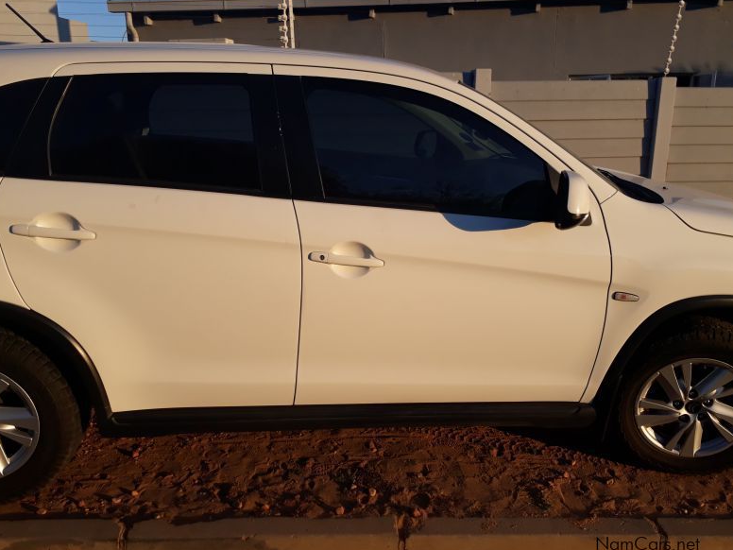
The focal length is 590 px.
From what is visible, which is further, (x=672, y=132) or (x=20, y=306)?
(x=672, y=132)

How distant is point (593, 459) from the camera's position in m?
3.02

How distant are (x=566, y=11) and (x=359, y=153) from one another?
11.4 metres

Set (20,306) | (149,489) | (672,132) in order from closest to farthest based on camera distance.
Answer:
1. (20,306)
2. (149,489)
3. (672,132)

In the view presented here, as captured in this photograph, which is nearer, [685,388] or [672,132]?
[685,388]

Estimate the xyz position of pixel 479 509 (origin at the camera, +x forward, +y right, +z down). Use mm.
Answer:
(2618, 499, 1037)

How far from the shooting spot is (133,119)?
8.06ft

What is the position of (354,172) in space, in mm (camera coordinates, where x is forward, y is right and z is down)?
(2520, -50, -435)

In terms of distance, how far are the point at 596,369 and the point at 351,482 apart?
124 cm

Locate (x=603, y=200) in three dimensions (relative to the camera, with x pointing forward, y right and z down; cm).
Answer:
(253, 101, -32)

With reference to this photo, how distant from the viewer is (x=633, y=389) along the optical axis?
2.69m

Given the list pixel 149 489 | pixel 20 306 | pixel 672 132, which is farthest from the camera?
pixel 672 132

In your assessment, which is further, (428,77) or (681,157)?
(681,157)

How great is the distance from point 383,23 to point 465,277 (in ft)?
36.4

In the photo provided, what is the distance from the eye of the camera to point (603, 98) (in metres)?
6.87

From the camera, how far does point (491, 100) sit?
2.60 m

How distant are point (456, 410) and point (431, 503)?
0.44 m

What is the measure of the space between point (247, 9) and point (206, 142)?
10.6 meters

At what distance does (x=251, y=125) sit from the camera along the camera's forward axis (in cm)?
248

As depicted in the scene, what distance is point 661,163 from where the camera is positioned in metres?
7.09

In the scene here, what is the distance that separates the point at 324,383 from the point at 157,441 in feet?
3.92

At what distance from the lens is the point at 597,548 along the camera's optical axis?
94.2 inches

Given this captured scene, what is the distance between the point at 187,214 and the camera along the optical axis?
7.71 ft
